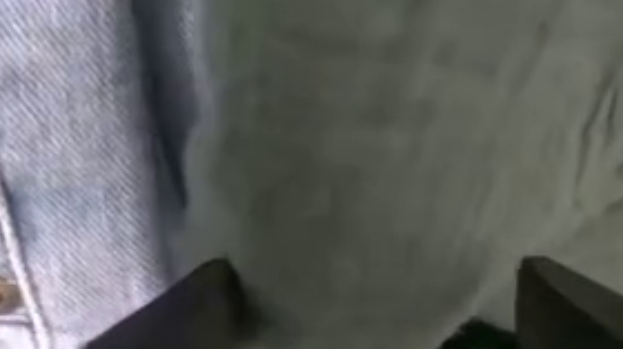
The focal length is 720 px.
How far from the camera would you say the spot at (310, 250) is? Round it.
11 cm.
From where this photo was taken, how far away is the spot at (310, 158)? Round it.
11 cm.
Would the spot at (132, 16) be more than 7 cm from the camera in this shot? (yes/no)
Yes.
